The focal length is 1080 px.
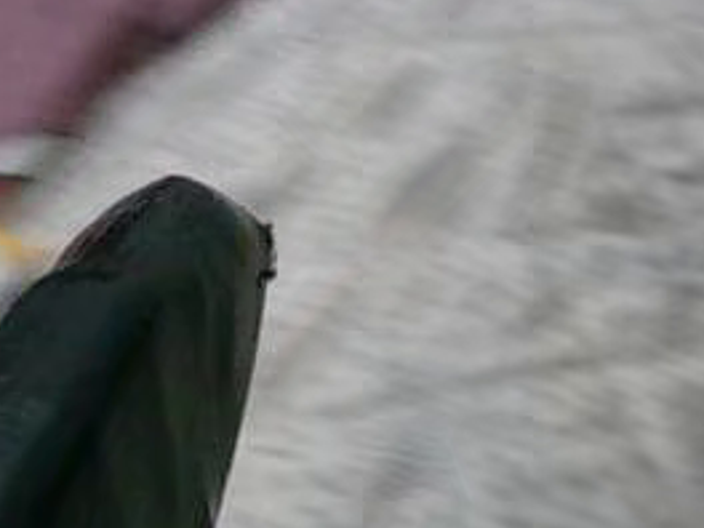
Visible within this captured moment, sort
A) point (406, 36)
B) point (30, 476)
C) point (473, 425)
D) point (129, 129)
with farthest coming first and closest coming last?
point (406, 36) → point (129, 129) → point (473, 425) → point (30, 476)

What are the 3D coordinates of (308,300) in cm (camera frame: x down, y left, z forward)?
(1.8, 2.1, 57.1)

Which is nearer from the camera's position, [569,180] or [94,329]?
[94,329]

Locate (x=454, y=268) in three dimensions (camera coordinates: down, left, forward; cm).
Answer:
(0.2, -5.6, 59.6)

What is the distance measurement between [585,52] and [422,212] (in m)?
0.215

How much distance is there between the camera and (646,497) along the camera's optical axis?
0.504m

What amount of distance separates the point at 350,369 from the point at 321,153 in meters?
0.159

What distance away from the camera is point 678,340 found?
1.878ft

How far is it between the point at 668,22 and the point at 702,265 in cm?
25.6

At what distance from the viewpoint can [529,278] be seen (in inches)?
23.40

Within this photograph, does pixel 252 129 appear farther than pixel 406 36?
No

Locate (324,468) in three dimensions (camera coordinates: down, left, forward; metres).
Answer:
(0.091, 0.011, 0.505)

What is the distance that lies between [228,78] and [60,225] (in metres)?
0.152

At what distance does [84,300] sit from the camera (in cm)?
7.7

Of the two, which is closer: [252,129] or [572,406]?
[572,406]

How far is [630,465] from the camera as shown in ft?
1.694

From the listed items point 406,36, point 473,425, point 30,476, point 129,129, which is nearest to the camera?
point 30,476

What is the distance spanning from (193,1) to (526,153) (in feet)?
0.767

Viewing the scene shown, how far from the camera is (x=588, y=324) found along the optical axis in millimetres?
576

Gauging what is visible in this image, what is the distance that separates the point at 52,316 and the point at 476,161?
59.4 cm

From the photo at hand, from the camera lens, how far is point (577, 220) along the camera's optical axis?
63.1 cm

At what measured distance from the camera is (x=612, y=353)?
563 mm

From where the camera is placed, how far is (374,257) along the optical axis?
1.955 ft
